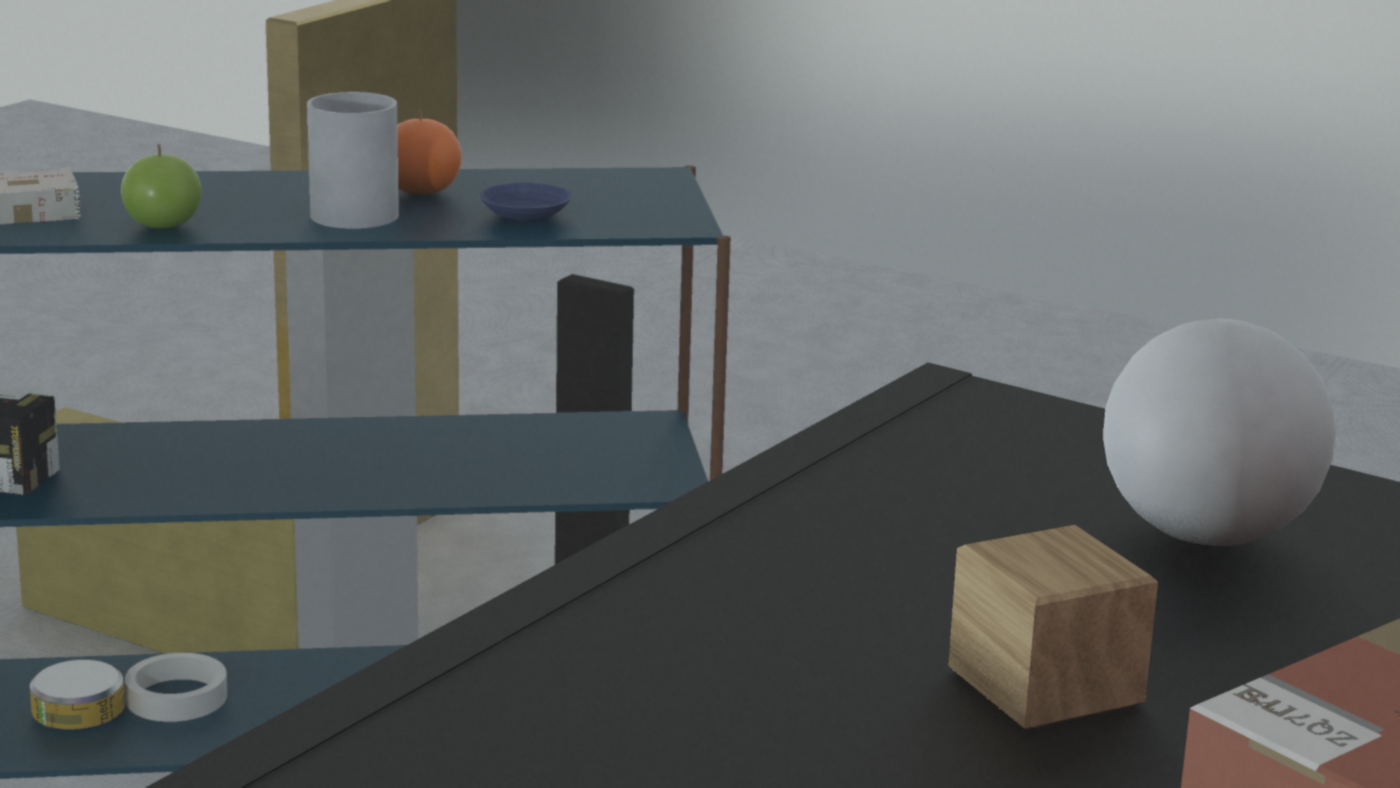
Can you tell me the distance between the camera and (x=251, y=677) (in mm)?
2368

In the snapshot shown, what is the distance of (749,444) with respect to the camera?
4.315 meters

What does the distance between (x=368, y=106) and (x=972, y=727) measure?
65.89 inches

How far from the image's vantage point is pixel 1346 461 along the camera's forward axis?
4.323 metres

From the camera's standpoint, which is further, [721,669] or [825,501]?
[825,501]

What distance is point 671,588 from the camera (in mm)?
579

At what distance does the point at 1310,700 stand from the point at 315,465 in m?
1.880

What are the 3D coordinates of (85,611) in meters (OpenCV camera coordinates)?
(-0.899, 0.318, 3.549)

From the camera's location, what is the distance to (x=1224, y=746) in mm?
402

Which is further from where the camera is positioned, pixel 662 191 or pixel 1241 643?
pixel 662 191

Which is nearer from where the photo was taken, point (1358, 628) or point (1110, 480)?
point (1358, 628)

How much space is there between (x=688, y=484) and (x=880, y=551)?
1615 mm

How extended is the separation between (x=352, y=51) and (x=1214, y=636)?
121.47 inches

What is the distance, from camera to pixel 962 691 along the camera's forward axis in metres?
0.534

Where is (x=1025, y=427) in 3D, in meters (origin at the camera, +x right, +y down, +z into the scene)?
(0.092, 0.009, 0.684)

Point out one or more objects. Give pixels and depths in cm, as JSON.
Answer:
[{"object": "cube", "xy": [1052, 625], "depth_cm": 51.0}]

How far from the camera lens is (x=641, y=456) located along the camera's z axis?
227.6cm

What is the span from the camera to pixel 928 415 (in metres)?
0.691
